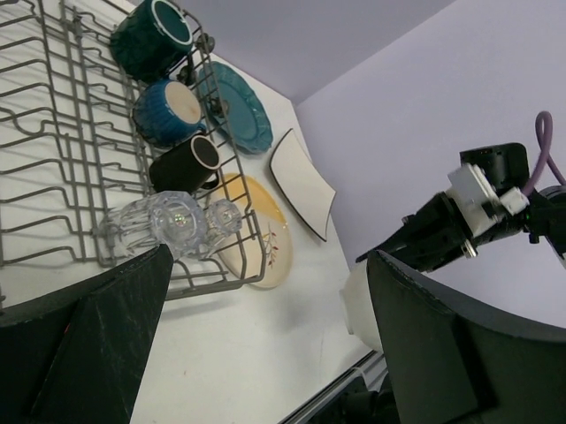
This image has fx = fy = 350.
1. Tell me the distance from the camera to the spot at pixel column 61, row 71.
416 millimeters
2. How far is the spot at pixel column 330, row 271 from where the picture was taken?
781 millimeters
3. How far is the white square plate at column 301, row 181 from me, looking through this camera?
817 millimeters
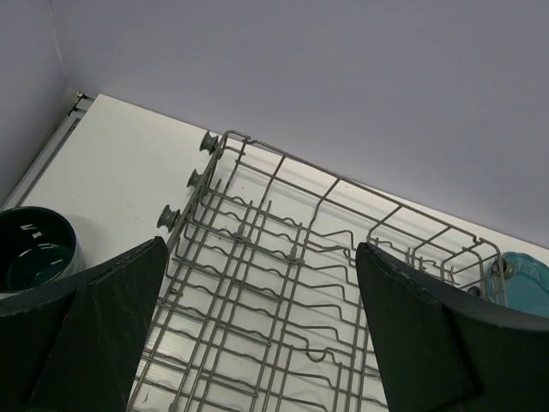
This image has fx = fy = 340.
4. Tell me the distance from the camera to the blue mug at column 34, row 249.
385 millimeters
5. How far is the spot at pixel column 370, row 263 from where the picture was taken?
130 millimeters
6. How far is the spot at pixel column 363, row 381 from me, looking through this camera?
433 millimeters
